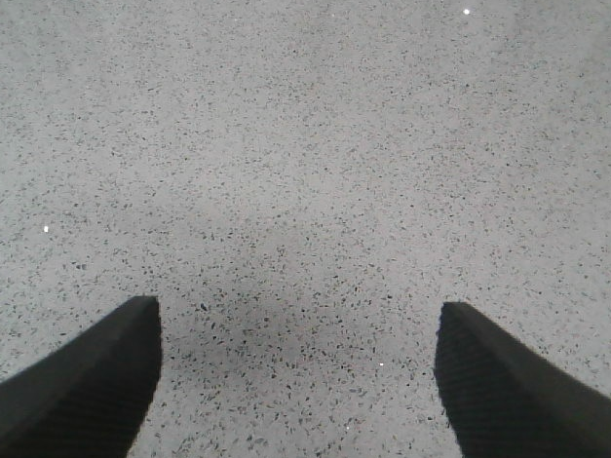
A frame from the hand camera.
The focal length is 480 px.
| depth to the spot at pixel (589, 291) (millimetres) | 324 |
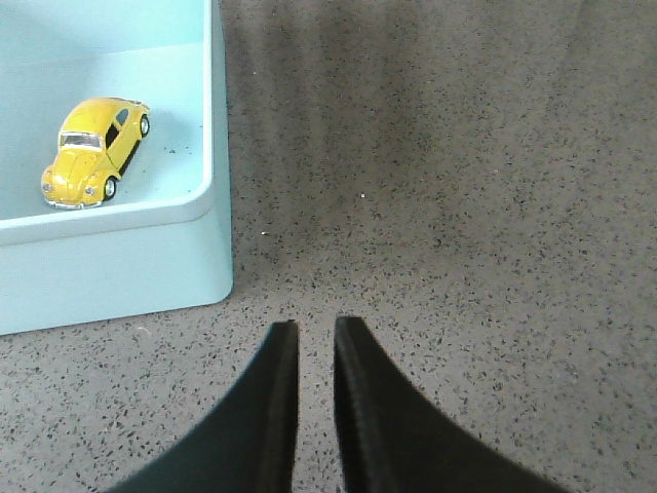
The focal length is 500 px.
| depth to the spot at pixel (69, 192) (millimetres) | 349 |
